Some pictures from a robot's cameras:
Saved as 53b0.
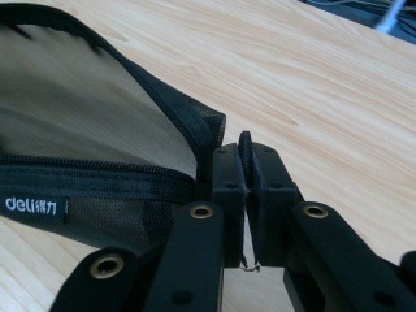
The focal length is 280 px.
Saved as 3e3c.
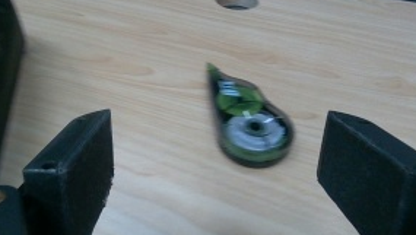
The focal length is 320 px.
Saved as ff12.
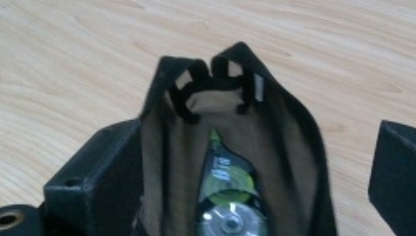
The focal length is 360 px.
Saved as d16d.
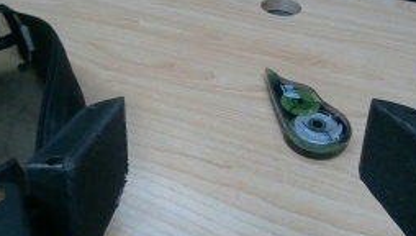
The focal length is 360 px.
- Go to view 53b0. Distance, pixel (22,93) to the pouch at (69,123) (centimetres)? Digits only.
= 5.1
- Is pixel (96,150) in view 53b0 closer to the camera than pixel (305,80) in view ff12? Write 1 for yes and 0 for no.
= 1
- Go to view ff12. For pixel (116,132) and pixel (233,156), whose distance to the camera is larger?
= pixel (233,156)
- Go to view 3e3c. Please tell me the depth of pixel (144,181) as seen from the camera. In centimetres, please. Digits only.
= 18.6
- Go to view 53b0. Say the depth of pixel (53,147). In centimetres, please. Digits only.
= 19.1
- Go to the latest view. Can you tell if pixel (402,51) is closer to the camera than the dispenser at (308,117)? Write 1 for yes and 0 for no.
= 0
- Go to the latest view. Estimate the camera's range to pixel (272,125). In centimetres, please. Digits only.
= 28.2
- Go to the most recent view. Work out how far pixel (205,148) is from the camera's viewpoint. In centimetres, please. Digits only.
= 26.3
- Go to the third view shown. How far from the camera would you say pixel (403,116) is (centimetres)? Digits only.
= 27.0
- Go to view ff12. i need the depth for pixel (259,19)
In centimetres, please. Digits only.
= 37.4
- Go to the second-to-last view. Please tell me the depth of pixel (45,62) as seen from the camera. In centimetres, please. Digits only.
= 35.1
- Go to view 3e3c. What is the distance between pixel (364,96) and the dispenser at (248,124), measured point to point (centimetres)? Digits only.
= 11.0
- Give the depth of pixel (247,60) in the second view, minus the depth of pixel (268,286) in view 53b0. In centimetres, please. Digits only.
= 13.8
